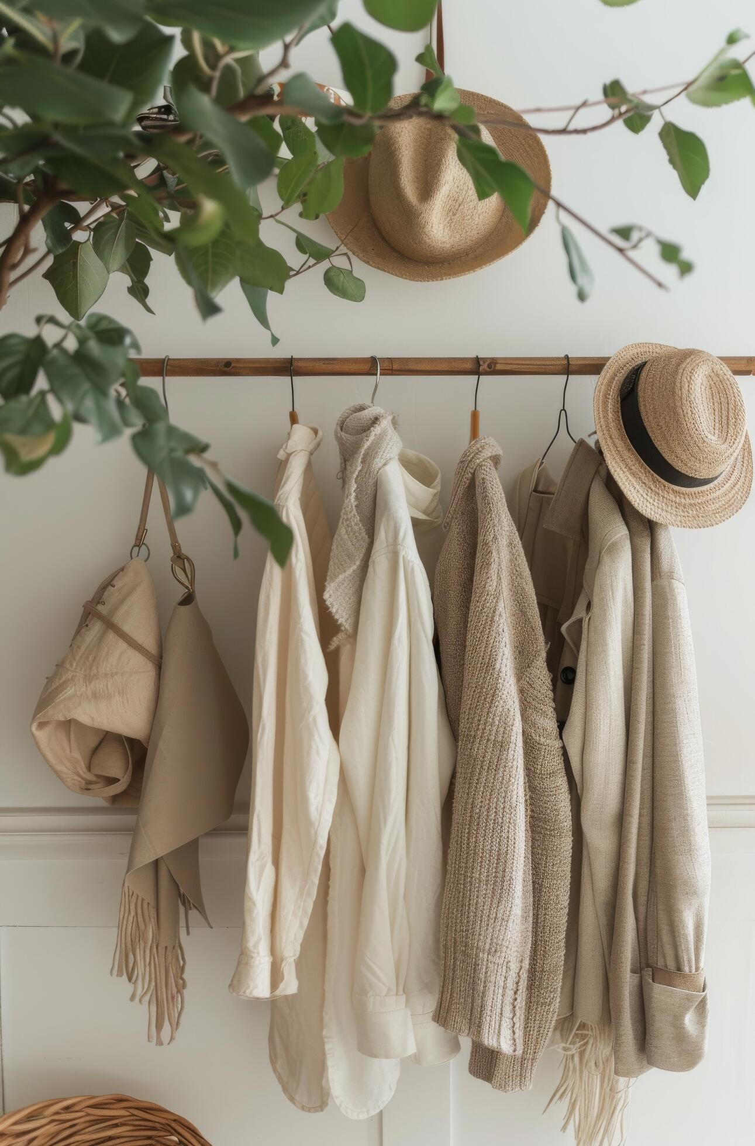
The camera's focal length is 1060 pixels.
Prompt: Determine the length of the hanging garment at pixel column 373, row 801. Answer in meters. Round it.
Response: 0.8 m

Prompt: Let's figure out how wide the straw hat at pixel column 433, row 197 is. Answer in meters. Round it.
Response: 0.3 m

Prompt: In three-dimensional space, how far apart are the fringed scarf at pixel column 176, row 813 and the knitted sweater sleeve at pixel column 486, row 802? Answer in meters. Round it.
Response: 0.4 m

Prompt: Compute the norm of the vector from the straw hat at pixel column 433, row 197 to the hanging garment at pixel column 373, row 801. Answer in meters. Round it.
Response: 0.7 m

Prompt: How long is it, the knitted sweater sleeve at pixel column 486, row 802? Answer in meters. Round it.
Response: 0.6 m

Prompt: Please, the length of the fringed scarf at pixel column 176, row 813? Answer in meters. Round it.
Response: 0.6 m

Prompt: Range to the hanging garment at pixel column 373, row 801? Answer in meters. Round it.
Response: 1.2 m

